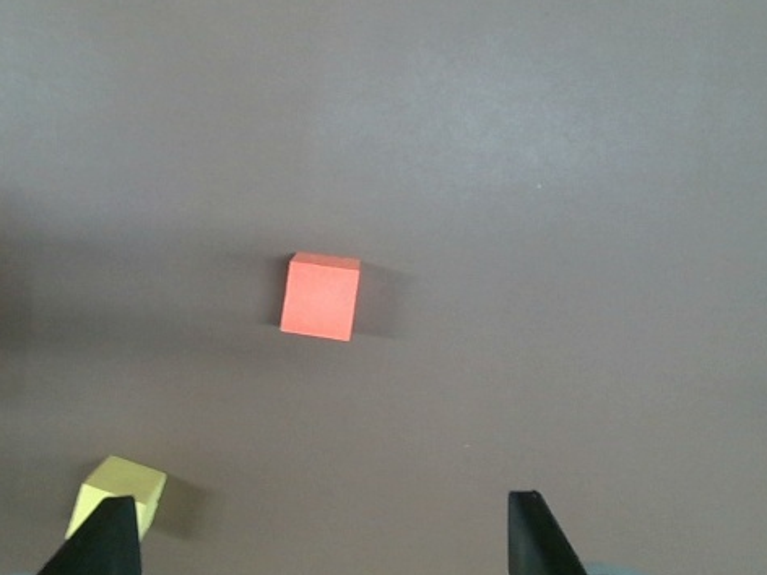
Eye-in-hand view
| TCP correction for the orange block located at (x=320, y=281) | 0.9 in to the left / 0.4 in up |
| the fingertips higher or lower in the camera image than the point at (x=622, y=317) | lower |
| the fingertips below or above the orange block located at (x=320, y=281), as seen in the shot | below |
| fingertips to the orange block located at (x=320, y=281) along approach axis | 14.5 in |
